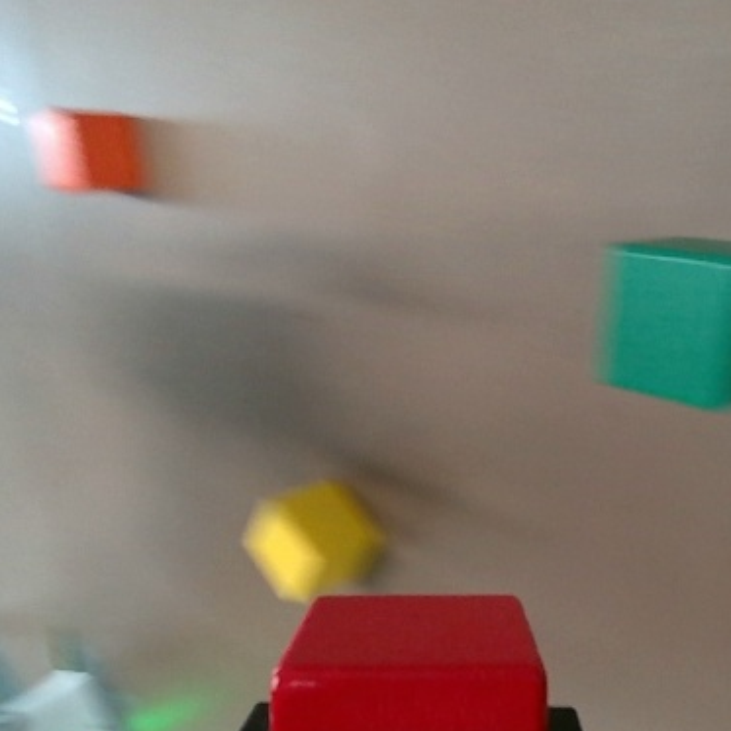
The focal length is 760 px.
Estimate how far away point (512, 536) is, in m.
0.39
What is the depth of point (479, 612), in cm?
16.9
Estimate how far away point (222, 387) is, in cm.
54.3
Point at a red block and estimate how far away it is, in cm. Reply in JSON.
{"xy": [408, 698], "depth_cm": 13.6}
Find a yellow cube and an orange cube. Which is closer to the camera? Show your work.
Yellow cube: at (312, 537), depth ≈ 44.3 cm
Orange cube: at (85, 149), depth ≈ 53.2 cm
Depths: 44.3 < 53.2
Answer: yellow cube
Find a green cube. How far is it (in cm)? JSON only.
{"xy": [704, 312], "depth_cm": 23.6}
